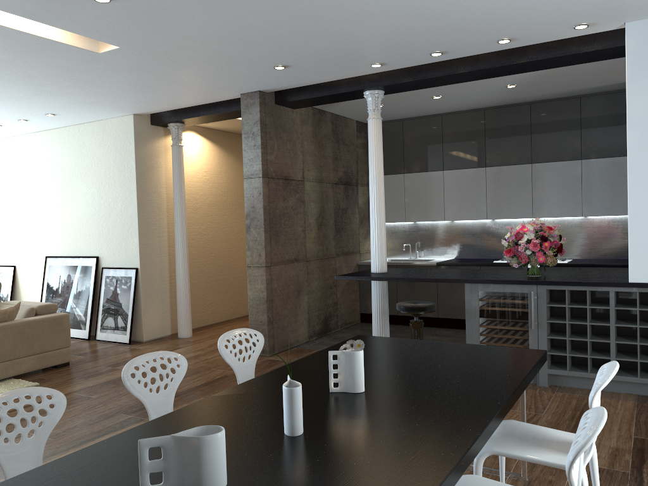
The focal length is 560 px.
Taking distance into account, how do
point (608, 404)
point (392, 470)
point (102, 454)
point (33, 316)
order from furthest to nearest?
point (33, 316) → point (608, 404) → point (102, 454) → point (392, 470)

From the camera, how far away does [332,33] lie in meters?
4.45

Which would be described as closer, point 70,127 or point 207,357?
point 207,357

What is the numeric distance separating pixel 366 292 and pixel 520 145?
2.94 m

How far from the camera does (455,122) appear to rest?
25.8 feet

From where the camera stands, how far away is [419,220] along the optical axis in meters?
8.20

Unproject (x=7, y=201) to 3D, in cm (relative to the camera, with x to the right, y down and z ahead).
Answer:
(-498, -65, 884)

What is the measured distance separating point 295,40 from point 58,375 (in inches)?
163

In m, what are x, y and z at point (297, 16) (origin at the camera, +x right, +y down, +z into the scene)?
(-0.19, -1.64, 4.08)

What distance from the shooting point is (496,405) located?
2267 millimetres

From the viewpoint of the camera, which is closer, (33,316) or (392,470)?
(392,470)

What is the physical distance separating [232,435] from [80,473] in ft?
1.68

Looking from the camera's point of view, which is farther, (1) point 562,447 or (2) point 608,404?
(2) point 608,404

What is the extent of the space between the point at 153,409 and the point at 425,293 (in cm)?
540

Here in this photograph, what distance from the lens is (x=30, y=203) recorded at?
8.53 m

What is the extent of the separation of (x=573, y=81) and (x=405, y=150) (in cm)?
255

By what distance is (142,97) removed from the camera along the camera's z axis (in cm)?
643

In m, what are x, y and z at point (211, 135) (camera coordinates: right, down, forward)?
(-1.73, -1.64, 8.58)

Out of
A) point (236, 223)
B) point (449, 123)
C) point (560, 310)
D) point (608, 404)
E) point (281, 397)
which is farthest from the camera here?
point (236, 223)

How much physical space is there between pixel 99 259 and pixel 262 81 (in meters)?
3.67

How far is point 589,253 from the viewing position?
292 inches

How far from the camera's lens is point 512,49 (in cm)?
515

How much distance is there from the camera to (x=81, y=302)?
25.7 ft
